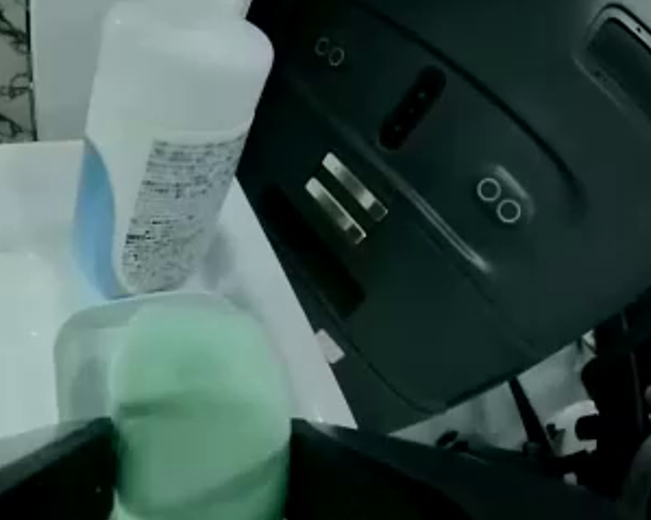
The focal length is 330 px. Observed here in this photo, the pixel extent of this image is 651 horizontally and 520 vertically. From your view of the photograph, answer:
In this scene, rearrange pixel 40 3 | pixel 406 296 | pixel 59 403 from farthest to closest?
1. pixel 406 296
2. pixel 40 3
3. pixel 59 403

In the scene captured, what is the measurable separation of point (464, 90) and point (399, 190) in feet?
0.371

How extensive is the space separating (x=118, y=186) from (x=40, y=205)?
0.310 feet

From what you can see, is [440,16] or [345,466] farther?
[440,16]

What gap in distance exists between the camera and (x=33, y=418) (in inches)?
3.08

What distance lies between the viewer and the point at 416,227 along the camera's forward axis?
0.355 m

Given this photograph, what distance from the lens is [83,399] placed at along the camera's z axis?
9.7cm

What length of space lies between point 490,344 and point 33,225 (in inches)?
16.09

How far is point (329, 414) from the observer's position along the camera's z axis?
134 millimetres

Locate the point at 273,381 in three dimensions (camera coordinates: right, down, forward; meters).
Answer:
(-0.013, 0.033, 0.088)

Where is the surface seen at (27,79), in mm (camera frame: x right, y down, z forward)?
(-404, -277, 306)

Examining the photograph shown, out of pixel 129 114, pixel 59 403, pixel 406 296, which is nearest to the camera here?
pixel 129 114

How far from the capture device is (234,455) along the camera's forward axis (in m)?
0.077

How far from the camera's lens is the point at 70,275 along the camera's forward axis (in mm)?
114

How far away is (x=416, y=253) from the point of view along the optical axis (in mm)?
363

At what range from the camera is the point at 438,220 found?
34.0 cm

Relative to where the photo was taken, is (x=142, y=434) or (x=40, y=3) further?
(x=40, y=3)

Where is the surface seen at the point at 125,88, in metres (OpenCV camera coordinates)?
(-0.045, -0.043, 0.063)

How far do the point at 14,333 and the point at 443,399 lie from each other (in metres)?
0.459

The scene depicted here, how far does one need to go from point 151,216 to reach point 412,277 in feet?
1.064

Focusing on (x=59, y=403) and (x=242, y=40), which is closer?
(x=242, y=40)

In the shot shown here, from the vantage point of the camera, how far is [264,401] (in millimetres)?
83

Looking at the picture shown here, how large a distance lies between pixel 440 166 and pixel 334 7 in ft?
0.682
